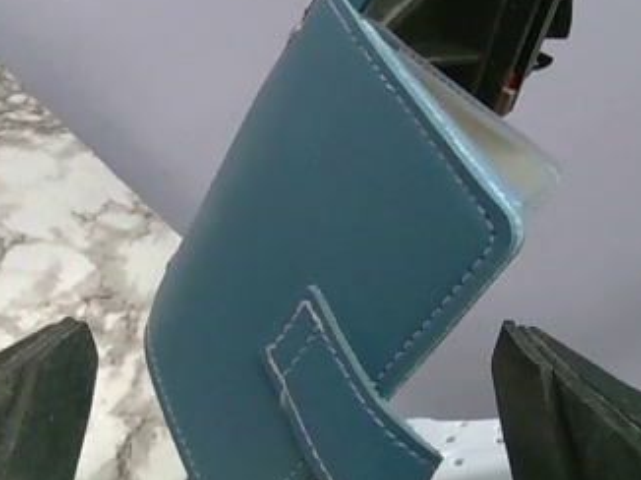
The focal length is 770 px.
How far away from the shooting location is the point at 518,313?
0.706 meters

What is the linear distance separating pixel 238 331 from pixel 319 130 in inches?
1.85

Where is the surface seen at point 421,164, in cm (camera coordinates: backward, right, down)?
(-13.5, 1.8, -1.3)

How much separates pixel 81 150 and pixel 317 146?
59.1 centimetres

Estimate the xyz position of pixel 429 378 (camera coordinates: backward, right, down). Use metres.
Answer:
(-0.750, 0.106, 0.135)

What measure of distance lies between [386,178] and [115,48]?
626 mm

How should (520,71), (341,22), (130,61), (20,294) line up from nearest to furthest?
1. (341,22)
2. (520,71)
3. (20,294)
4. (130,61)

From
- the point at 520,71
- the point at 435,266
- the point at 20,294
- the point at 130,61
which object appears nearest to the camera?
the point at 435,266

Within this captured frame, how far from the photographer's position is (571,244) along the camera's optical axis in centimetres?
67.1

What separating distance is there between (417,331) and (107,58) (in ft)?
2.125

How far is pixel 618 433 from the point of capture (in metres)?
0.091

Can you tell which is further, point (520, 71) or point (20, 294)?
point (20, 294)

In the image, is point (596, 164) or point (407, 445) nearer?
point (407, 445)

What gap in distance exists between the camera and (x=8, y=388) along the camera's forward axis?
0.112m

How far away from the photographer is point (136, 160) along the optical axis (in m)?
0.741

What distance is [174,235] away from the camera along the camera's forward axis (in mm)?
714

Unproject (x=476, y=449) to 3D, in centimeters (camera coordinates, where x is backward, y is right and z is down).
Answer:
(-41.1, 8.4, 11.2)

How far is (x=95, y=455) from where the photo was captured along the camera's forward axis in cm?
48.8

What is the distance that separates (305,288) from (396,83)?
0.143 feet

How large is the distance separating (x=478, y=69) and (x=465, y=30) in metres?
0.013

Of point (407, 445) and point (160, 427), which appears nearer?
point (407, 445)

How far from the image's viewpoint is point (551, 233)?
672 millimetres

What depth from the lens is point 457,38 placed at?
0.235 metres
